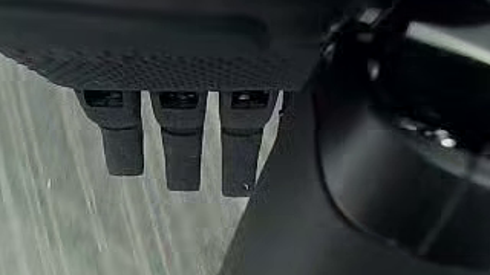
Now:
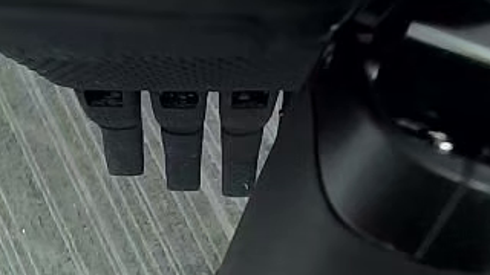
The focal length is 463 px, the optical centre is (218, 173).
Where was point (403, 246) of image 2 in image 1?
on the gripper
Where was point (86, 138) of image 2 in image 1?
hidden
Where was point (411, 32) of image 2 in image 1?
on the gripper
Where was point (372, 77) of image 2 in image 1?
on the gripper
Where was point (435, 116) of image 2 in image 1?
on the gripper
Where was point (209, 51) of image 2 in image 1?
on the gripper
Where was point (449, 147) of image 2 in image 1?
on the gripper
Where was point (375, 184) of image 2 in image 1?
on the gripper
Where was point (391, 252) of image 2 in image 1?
on the gripper
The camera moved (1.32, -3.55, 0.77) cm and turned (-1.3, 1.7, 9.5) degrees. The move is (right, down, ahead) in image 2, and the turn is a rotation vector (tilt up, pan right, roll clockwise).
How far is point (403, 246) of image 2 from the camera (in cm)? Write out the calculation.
In image 1: it moves with the camera, so can't triangulate
Depth ≈ 6.2 cm
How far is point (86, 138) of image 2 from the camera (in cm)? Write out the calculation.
In image 1: hidden, so can't triangulate
Depth ≈ 62.2 cm
